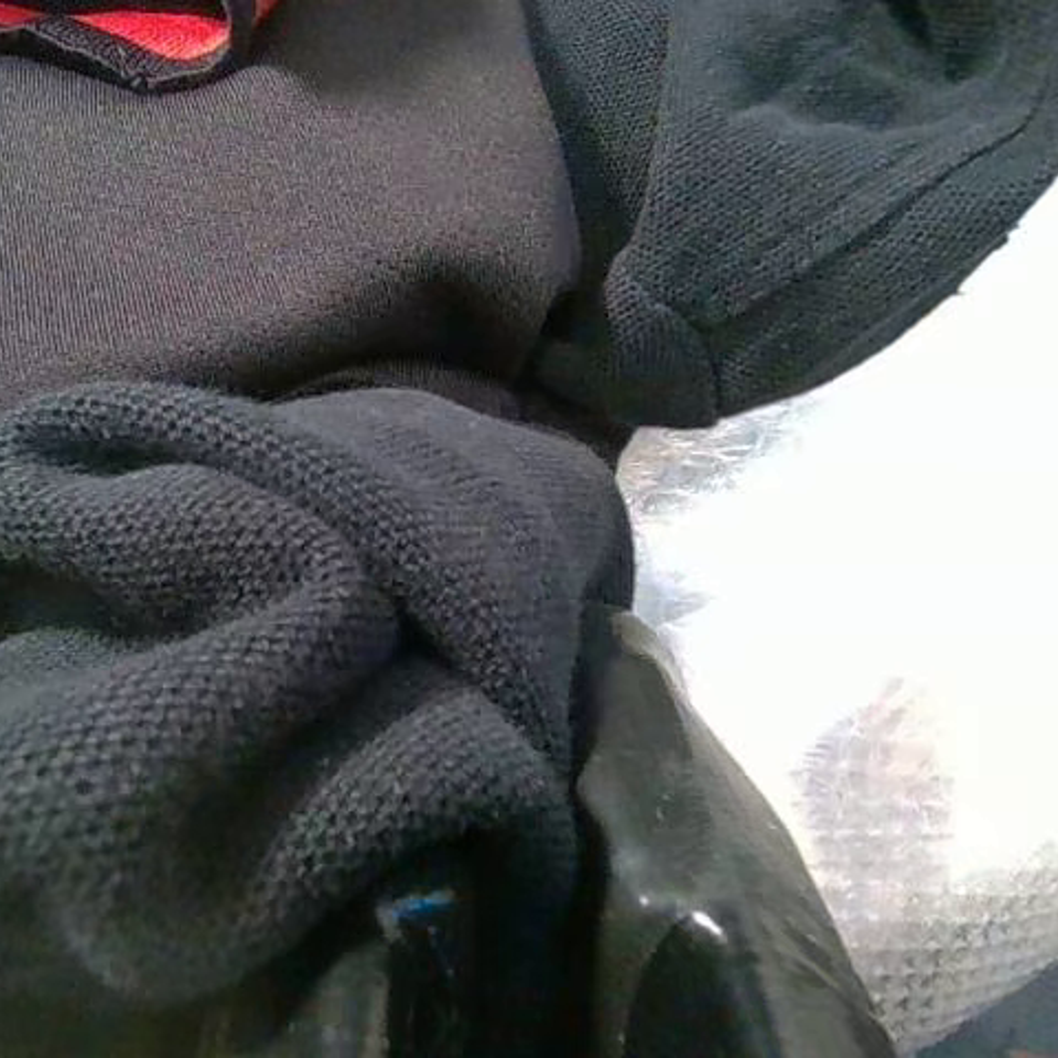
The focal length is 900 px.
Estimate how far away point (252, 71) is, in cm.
11.5
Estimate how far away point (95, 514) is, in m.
0.060
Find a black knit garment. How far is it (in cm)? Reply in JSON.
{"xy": [219, 655], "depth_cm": 5.5}
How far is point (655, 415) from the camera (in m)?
0.136
